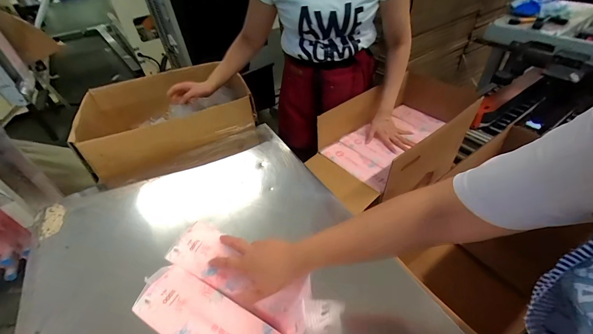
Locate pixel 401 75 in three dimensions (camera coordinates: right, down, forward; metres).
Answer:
(0.381, -0.330, 0.994)

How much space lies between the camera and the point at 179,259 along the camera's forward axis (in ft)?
1.578

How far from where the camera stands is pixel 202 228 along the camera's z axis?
0.530 m

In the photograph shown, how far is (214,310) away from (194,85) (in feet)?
2.255

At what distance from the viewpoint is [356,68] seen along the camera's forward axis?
910 millimetres

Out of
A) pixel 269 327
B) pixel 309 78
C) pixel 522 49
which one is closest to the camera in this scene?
pixel 269 327

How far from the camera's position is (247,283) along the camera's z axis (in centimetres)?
43.1

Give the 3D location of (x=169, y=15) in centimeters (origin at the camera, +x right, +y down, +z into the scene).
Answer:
(-73.8, -88.0, 159.0)

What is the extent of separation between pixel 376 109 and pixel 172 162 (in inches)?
29.88

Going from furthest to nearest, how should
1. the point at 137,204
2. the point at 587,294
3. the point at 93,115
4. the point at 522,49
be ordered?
1. the point at 522,49
2. the point at 93,115
3. the point at 137,204
4. the point at 587,294

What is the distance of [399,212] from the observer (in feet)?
1.197

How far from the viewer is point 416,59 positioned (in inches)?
64.05

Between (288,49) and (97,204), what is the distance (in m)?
0.719

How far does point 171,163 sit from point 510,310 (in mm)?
1095

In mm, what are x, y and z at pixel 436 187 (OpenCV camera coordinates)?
(181, 27, 355)

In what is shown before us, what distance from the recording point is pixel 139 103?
3.739ft

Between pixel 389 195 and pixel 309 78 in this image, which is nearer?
pixel 389 195

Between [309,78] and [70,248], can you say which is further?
[309,78]

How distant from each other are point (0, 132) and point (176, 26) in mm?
984

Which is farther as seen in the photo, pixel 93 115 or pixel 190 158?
pixel 93 115

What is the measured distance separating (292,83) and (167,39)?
4.199 ft

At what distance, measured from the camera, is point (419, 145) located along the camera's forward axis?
75.5cm

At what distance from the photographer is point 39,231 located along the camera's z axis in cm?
69.8
